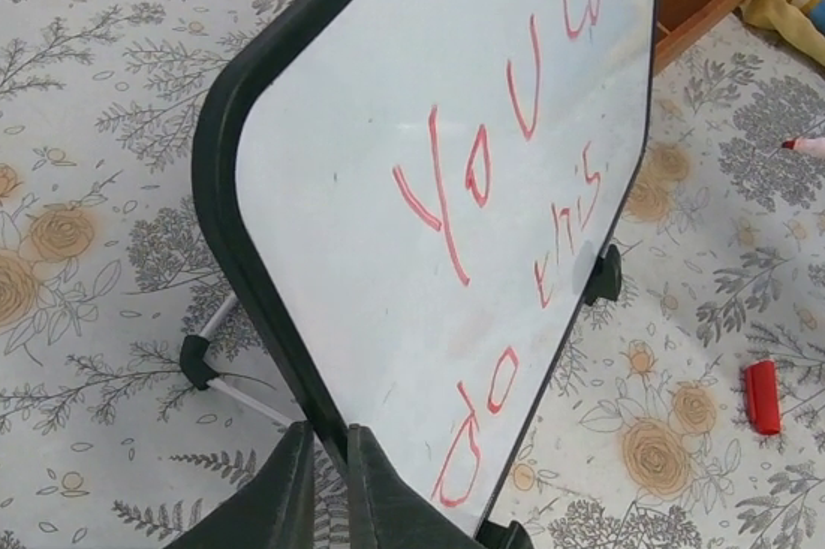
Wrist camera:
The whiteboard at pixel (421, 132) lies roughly 7.2cm from the fingertips.
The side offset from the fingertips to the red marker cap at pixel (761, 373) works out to 23.3cm to the right.
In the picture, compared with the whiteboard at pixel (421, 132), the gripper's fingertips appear lower.
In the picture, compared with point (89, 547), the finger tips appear higher.
